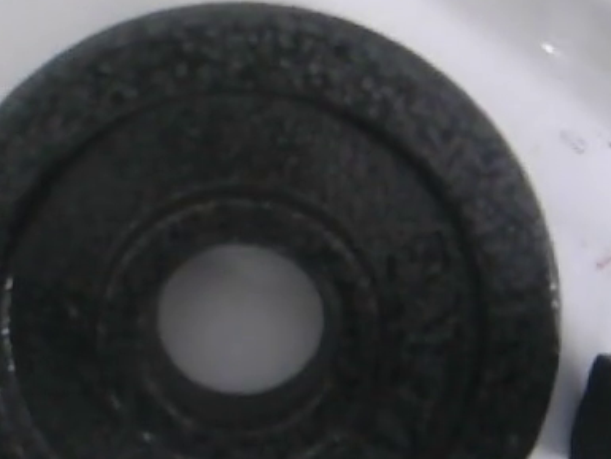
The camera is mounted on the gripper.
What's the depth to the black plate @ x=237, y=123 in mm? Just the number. 93
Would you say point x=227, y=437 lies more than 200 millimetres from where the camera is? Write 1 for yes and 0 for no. 0
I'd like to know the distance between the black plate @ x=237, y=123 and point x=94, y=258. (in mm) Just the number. 25
